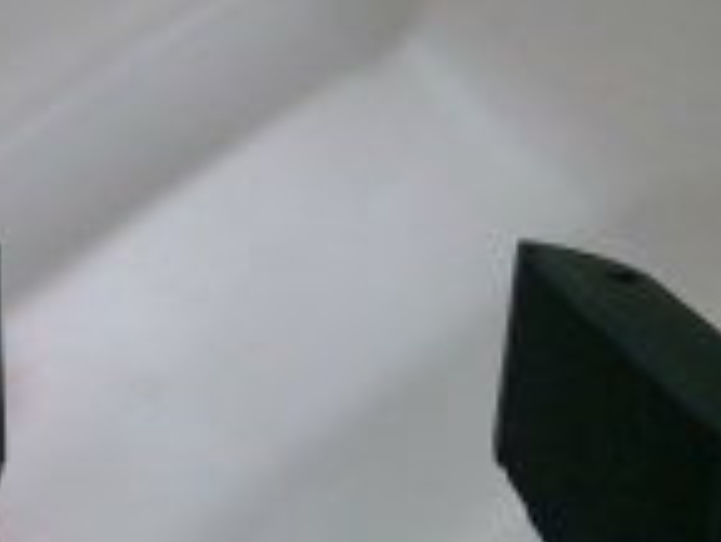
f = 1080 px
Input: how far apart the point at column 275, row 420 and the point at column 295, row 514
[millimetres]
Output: Around 22 mm, point to point.
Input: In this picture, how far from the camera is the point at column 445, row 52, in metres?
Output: Its depth is about 0.282 m.
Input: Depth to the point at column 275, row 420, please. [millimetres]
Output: 253 mm, roughly.
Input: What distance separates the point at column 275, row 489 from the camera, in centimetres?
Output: Depth: 24.7 cm.
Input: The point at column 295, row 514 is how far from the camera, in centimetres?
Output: It's about 24.6 cm away.
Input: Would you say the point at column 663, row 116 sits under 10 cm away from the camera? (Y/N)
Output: N
